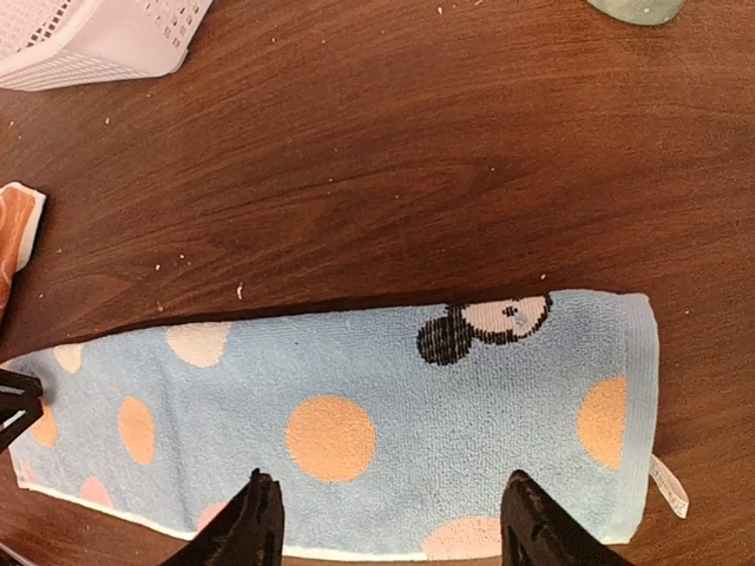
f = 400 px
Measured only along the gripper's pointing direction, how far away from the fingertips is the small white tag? 0.028 m.
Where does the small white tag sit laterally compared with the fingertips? Right by 0.138 m.
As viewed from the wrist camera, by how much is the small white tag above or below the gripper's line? Down by 0.062 m.
